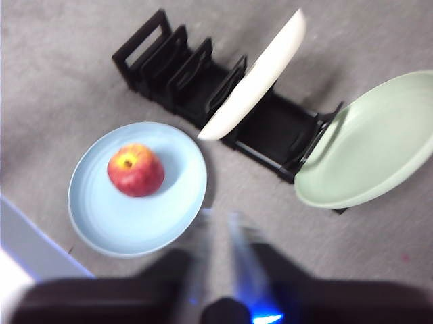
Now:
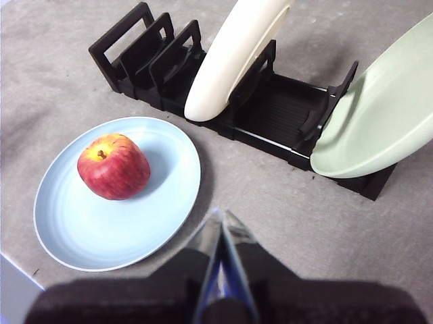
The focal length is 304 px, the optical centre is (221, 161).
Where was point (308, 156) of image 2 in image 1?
[294, 175]
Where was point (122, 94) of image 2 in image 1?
[138, 93]
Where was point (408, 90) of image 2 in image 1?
[378, 135]
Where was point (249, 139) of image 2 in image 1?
[248, 153]
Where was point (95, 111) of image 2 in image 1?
[113, 108]
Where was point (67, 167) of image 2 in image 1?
[92, 162]
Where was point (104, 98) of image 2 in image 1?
[121, 96]
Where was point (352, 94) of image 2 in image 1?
[336, 122]
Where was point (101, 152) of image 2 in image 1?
[127, 162]
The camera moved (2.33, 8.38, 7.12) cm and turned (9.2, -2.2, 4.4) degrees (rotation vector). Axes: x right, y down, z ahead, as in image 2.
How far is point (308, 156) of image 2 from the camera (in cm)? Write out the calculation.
Same point in image 1: (294, 175)
Lens distortion: small
With the camera's turn undone = (294, 175) rotated by (-9.2, 2.2, -4.4) degrees = (311, 219)
Parallax in y = 219 - 156 = 63 px
Pixels from centre = 219 - 161 = 58 px
Depth = (focal length * move down - pixels from centre * move ahead) / parallax = (304 * 8.38 - 58 * 7.12) / 63 = (2547.52 - 412.96) / 63 = 2134.56 / 63 = 33.9 cm
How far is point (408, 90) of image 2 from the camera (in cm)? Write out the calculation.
Same point in image 1: (378, 135)
Lens distortion: small
With the camera's turn undone = (378, 135) rotated by (-9.2, 2.2, -4.4) degrees = (392, 171)
Parallax in y = 171 - 90 = 81 px
Pixels from centre = 171 - 161 = 10 px
Depth = (focal length * move down - pixels from centre * move ahead) / parallax = (304 * 8.38 - 10 * 7.12) / 81 = (2547.52 - 71.2) / 81 = 2476.32 / 81 = 30.6 cm
